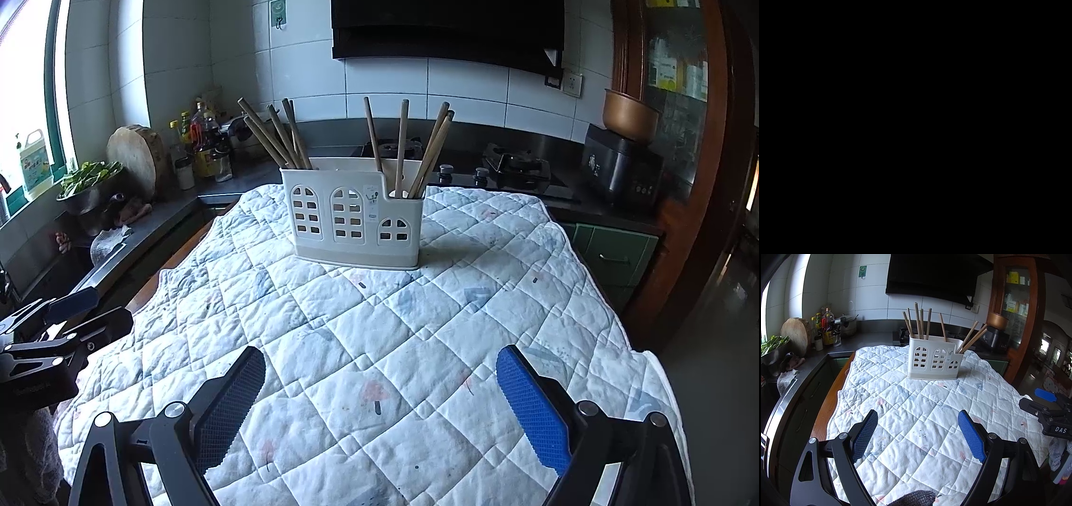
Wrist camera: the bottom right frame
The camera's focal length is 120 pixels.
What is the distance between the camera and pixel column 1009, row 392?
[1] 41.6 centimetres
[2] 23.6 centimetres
[1]
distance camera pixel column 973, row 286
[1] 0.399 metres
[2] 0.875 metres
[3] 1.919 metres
[2]
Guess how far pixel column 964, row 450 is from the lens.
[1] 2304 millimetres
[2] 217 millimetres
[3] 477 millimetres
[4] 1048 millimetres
[2]
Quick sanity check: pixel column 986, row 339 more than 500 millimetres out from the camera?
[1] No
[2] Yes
[2]
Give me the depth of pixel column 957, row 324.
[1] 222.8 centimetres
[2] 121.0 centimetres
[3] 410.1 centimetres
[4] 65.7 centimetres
[2]
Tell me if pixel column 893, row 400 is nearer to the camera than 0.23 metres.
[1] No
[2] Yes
[1]
